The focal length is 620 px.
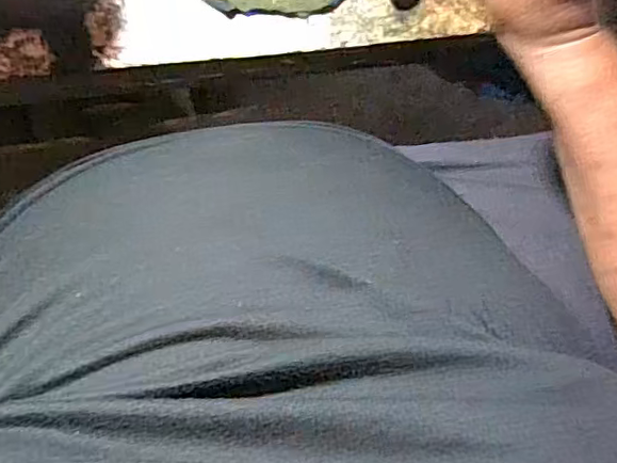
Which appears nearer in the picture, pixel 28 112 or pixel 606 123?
pixel 606 123

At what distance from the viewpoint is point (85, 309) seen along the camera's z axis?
0.271m

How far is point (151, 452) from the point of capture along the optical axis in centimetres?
21.6

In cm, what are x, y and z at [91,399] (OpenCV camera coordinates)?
(-8.2, 6.3, 23.8)

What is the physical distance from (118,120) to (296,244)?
0.692 m

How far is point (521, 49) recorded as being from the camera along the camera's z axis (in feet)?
1.109

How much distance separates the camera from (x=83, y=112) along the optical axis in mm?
885

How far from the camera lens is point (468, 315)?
0.288 meters

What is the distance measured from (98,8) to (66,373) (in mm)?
271

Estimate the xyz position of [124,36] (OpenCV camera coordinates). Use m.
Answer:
(-0.129, -0.136, 0.421)

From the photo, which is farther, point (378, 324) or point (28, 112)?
point (28, 112)

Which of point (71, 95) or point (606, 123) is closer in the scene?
point (606, 123)

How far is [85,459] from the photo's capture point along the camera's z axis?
216 mm

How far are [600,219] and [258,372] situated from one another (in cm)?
22.2

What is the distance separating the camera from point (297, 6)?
1.387ft

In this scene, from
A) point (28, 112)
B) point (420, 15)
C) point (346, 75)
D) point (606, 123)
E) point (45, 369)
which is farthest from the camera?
point (346, 75)

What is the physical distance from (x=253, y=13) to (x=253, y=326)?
0.257 m

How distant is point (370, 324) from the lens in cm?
26.3

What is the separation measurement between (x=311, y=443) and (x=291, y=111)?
30.85 inches

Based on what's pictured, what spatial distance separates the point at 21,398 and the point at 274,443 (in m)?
0.103

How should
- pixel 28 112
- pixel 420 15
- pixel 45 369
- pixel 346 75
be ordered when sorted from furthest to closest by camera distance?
pixel 346 75 → pixel 28 112 → pixel 420 15 → pixel 45 369

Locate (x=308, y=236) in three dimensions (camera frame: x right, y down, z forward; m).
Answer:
(0.000, 0.002, 0.291)

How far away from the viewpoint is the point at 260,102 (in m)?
0.942
